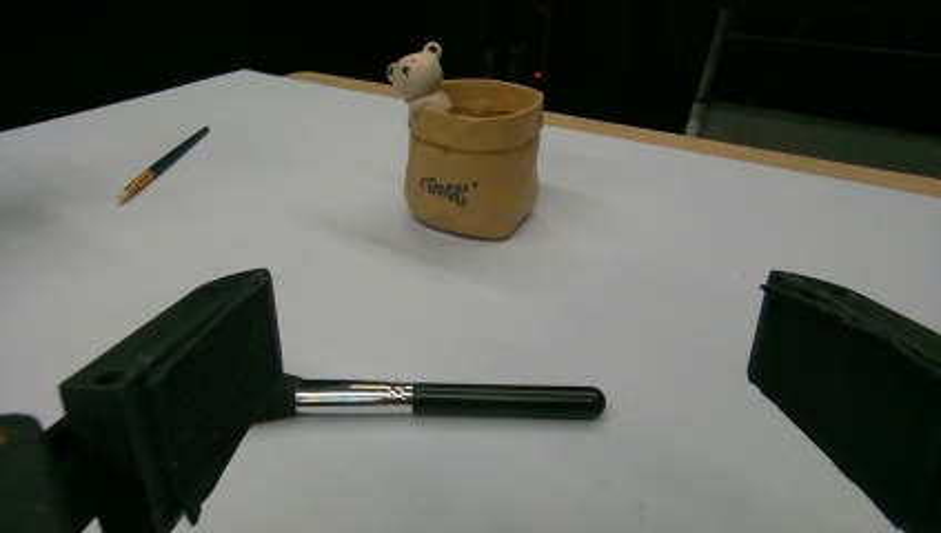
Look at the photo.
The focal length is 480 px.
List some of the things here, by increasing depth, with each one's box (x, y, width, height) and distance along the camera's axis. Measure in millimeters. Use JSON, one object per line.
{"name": "black makeup brush", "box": [255, 375, 351, 47], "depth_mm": 186}
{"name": "tan bear pot", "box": [404, 80, 140, 160], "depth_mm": 265}

